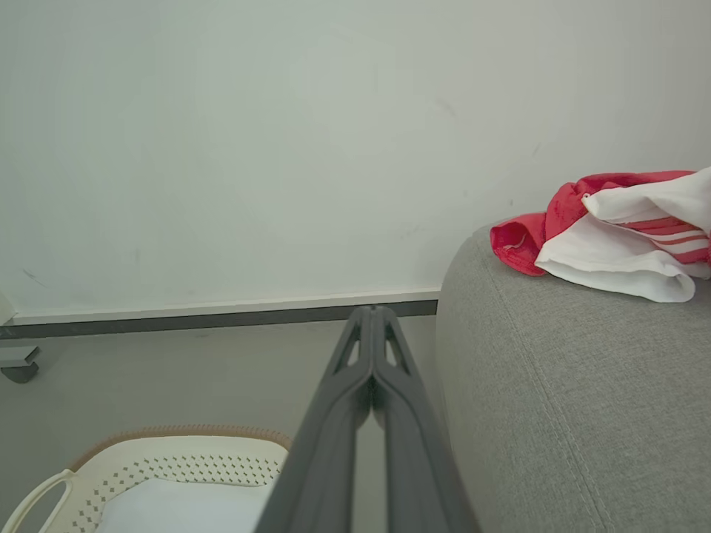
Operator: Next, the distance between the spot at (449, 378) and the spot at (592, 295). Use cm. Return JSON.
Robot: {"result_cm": 18.4}
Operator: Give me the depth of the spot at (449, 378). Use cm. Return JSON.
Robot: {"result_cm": 40.3}
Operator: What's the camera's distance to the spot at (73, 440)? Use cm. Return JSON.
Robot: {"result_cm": 63.9}
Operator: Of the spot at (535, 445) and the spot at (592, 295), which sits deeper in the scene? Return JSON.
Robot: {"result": "spot at (592, 295)"}
